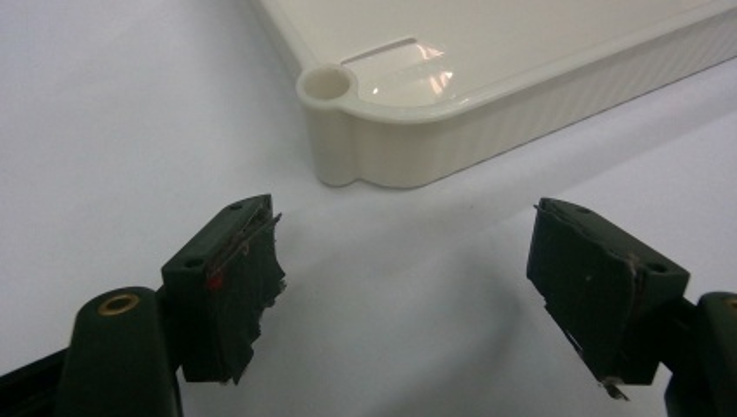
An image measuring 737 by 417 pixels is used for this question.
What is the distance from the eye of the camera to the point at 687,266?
11.7cm

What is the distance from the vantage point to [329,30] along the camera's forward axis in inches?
7.01

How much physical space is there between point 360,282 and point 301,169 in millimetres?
49

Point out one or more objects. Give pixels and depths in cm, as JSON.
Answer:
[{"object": "cream tray", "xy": [487, 112], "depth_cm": 10.9}, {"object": "white table", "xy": [113, 131], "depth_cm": 15.0}]

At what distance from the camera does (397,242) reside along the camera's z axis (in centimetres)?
12.3

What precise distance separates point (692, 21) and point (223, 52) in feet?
0.588

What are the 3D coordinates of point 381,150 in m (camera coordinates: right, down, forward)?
(0.004, -0.017, 0.112)

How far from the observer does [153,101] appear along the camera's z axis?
15.8 cm

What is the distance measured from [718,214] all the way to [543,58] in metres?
0.089

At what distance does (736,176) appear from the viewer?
13.4 cm

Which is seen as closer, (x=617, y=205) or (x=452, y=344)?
(x=452, y=344)

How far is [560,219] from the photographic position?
7.9cm

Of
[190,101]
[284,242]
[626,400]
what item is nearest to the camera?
[626,400]

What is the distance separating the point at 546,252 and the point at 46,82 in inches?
8.26

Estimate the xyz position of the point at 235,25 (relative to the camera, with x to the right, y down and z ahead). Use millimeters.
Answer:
(-65, -90, 184)

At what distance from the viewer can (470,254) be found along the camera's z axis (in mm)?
120

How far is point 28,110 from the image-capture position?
15.7 cm

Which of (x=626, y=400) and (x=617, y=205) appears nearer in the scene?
(x=626, y=400)
